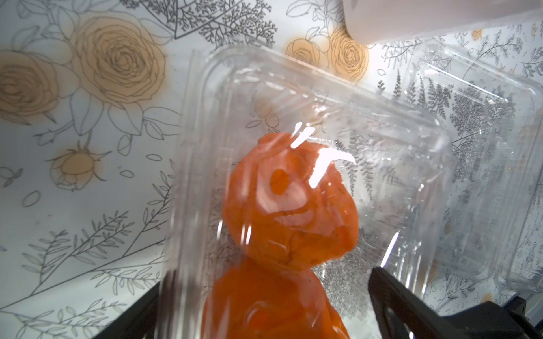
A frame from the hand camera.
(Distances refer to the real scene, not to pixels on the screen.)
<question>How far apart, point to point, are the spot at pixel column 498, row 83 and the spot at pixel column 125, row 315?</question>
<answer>roughly 383 mm</answer>
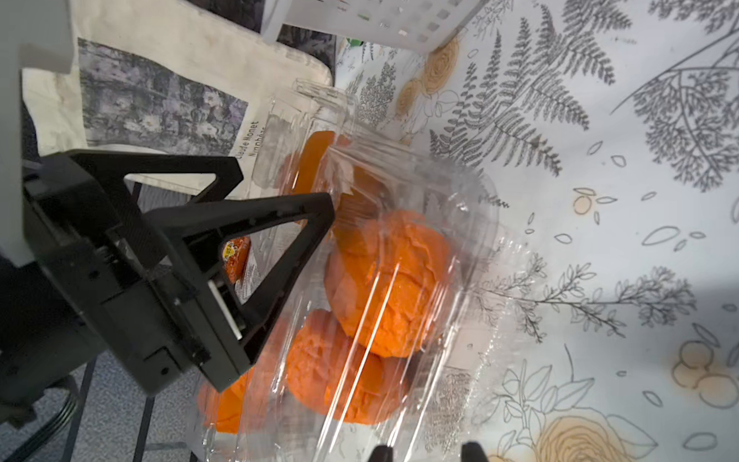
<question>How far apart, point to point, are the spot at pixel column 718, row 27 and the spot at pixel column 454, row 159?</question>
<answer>roughly 129 mm</answer>
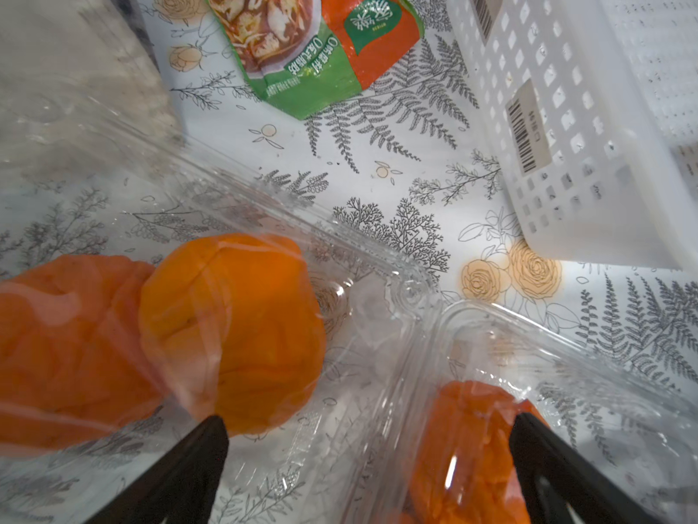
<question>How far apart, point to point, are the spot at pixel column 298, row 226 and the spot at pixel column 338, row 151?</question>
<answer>roughly 52 mm</answer>
